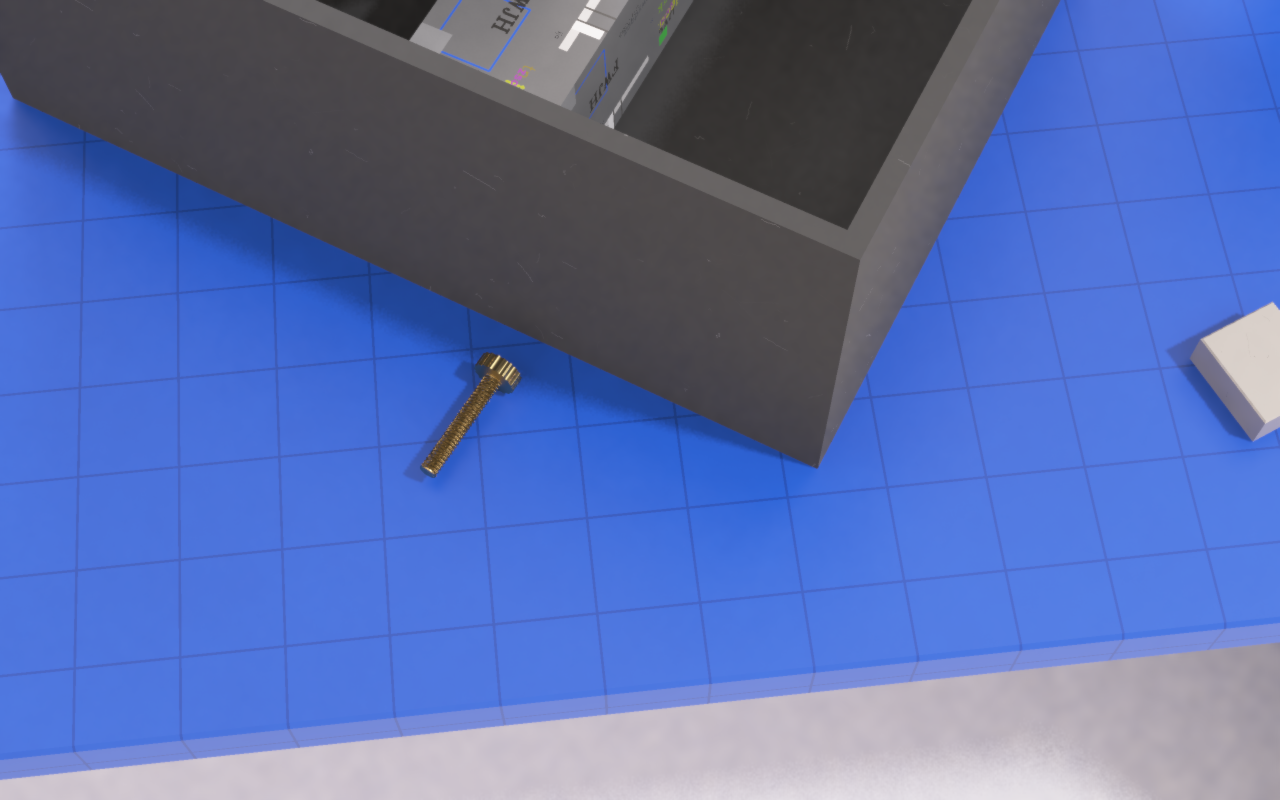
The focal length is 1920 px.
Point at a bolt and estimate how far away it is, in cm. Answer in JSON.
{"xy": [490, 382], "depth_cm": 79.0}
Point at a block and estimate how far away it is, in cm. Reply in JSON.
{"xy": [1246, 369], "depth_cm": 78.6}
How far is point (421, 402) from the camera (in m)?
0.800
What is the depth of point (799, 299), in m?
0.676
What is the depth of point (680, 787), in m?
1.631
